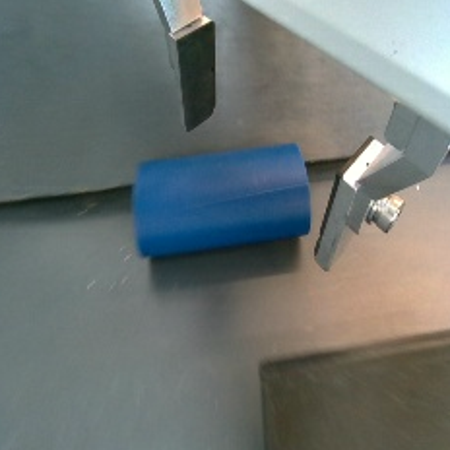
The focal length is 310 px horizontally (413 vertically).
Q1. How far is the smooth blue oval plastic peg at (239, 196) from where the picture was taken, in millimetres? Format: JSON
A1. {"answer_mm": 170}

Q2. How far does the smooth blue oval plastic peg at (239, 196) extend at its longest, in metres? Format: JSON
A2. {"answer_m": 0.096}

